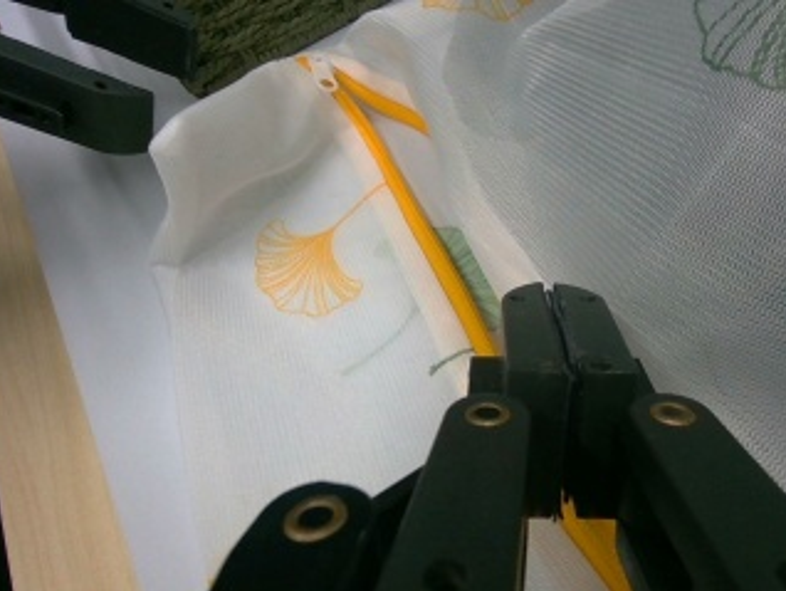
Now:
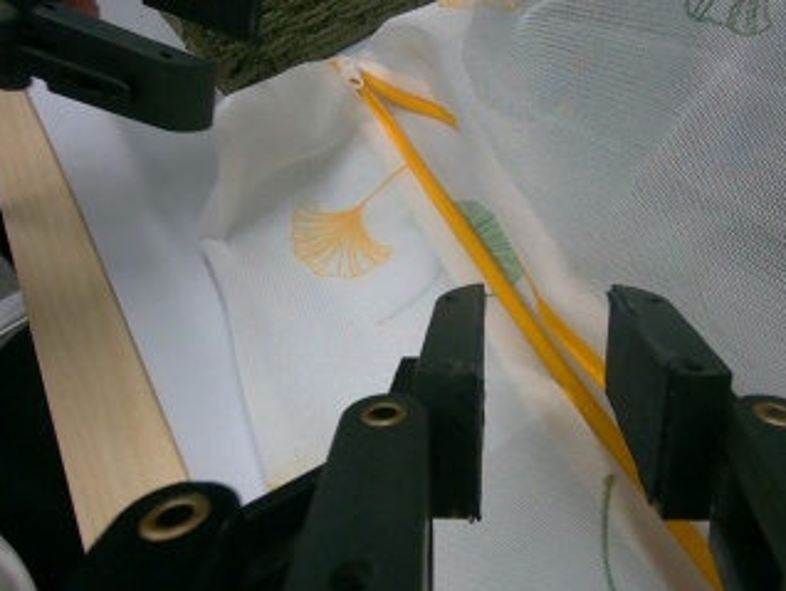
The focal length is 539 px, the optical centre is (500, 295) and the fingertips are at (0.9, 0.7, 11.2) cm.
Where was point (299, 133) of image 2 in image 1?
[266, 143]
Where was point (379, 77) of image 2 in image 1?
[355, 78]
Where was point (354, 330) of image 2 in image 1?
[317, 380]
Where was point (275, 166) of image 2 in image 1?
[236, 183]
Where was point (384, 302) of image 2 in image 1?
[351, 348]
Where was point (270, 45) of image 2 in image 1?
[235, 37]
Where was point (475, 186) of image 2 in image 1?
[455, 211]
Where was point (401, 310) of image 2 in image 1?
[369, 358]
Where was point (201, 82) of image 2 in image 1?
[138, 111]
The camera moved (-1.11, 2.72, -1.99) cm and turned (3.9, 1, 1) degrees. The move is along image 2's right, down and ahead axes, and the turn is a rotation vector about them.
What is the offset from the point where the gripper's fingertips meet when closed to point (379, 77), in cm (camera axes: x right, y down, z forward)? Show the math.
In image 1: (355, 78)
Lens distortion: small
With the camera's turn undone = (355, 78) rotated by (-3.9, -1, -1) degrees = (345, 121)
Shift in y = 121 - 77 = 44 px
Pixels from centre = 121 - 295 = -174 px
Depth = (focal length * move down - pixels from centre * move ahead) / shift = (539 * 2.72 - (-174) * (-1.99)) / 44 = (1466.08 - 346.26) / 44 = 1119.82 / 44 = 25.5 cm
Right of the camera = (x - centre x) * depth / focal length = (379 - 500) * 25.5 / 539 = -5.7 cm
Down from the camera = (y - centre y) * depth / focal length = (77 - 295) * 25.5 / 539 = -10.3 cm
Offset = (right, down, depth) - fingertips = (-5.7, -10.3, 25.5) - (0.9, 0.7, 11.2) = (-6.6, -11.0, 14.3) cm
Between the fingers? no
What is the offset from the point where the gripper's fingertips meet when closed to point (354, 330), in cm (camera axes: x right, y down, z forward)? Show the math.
In image 1: (317, 380)
Lens distortion: small
With the camera's turn undone = (317, 380) rotated by (-3.9, -1, -1) degrees = (306, 422)
Shift in y = 422 - 330 = 92 px
Pixels from centre = 422 - 295 = 127 px
Depth = (focal length * move down - pixels from centre * move ahead) / shift = (539 * 2.72 - 127 * (-1.99)) / 92 = (1466.08 - (-252.73)) / 92 = 1718.81 / 92 = 18.7 cm
Right of the camera = (x - centre x) * depth / focal length = (354 - 500) * 18.7 / 539 = -5.1 cm
Down from the camera = (y - centre y) * depth / focal length = (330 - 295) * 18.7 / 539 = 1.2 cm
Offset = (right, down, depth) - fingertips = (-5.1, 1.2, 18.7) - (0.9, 0.7, 11.2) = (-6.0, 0.5, 7.5) cm
Between the fingers? no
